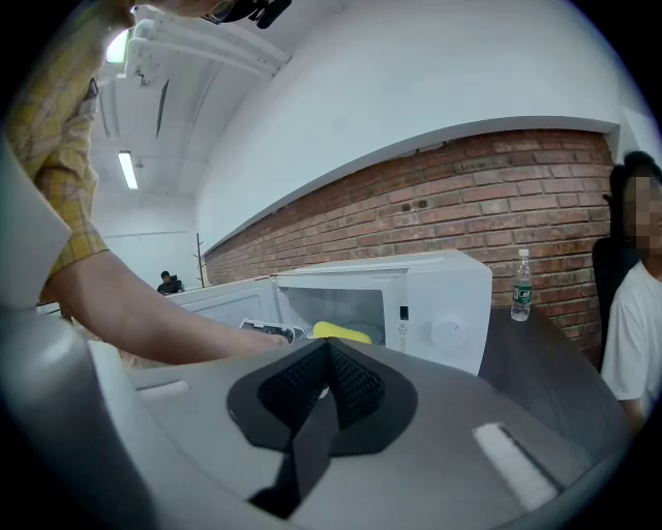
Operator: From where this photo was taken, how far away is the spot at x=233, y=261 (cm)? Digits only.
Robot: 189.1
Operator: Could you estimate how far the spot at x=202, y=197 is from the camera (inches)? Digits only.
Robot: 94.7
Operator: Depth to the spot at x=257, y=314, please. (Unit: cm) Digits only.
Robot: 36.6
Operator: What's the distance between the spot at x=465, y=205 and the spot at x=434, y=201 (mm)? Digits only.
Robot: 125
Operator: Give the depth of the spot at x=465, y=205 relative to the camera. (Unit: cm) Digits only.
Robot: 47.7
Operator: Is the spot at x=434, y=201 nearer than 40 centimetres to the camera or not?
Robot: No
